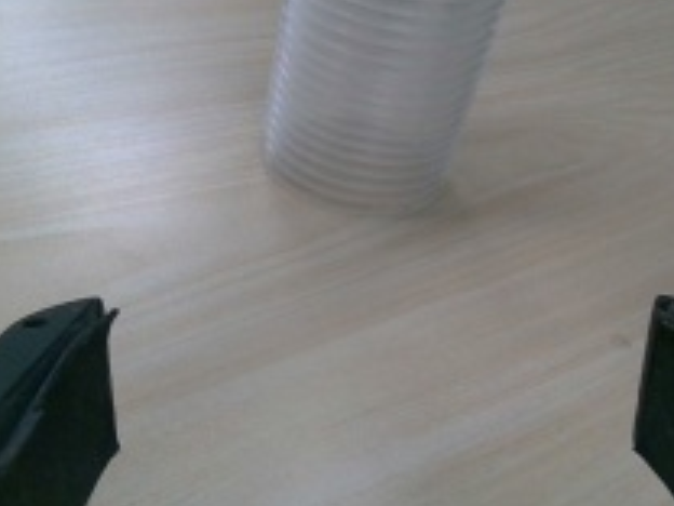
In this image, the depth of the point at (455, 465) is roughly 174 mm.
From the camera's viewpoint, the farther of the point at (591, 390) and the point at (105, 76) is the point at (105, 76).
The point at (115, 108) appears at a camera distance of 272 mm.
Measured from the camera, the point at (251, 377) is 183 mm away.
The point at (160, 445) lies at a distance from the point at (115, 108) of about 156 mm.
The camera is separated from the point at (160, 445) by 162 mm.
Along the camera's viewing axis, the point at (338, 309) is 210 mm out.
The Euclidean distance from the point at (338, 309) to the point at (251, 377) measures 39 mm.
